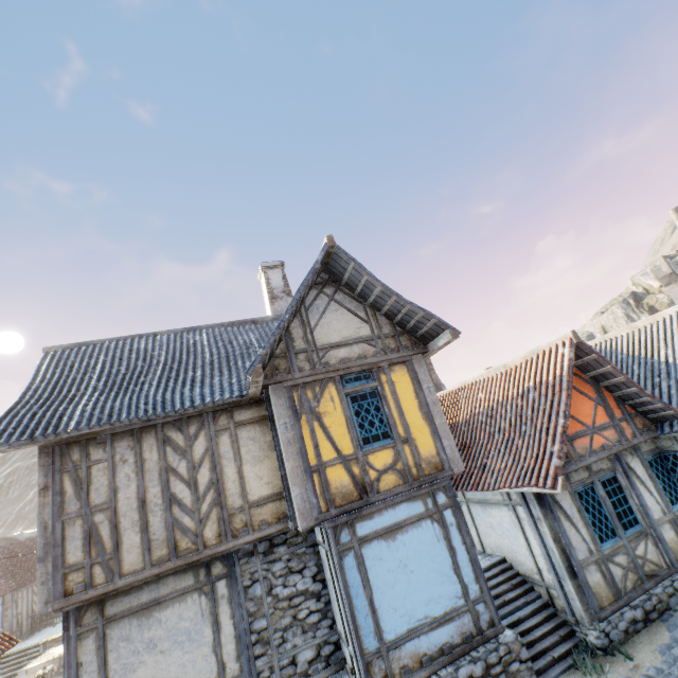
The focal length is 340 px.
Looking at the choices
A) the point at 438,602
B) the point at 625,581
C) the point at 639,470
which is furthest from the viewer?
the point at 639,470

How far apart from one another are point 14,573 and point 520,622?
32346 mm

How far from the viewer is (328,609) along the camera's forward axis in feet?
24.7

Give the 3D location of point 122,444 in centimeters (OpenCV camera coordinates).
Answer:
(-463, 225, 725)

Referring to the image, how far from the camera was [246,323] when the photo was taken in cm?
1112

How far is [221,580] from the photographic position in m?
7.26

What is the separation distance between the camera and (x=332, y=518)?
270 inches

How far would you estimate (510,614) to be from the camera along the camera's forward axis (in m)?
7.80

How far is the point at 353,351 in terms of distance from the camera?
8.48m

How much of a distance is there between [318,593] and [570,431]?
7063mm

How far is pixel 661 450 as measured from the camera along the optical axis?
30.6 ft

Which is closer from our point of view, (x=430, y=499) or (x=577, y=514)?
(x=430, y=499)

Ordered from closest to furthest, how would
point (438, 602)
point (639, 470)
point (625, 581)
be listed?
point (438, 602)
point (625, 581)
point (639, 470)

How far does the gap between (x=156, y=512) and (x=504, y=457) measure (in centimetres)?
830

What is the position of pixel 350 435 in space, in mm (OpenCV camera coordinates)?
(252, 2195, 7676)

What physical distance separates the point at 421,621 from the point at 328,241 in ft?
26.9

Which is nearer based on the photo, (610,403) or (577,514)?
(577,514)

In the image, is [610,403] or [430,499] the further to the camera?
[610,403]

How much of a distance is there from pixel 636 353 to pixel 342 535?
35.2 feet

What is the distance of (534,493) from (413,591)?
365 centimetres

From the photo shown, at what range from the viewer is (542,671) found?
6.78 m

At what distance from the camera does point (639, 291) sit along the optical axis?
134 feet

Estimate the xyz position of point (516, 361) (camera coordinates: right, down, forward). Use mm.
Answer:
(5320, 683, 10164)
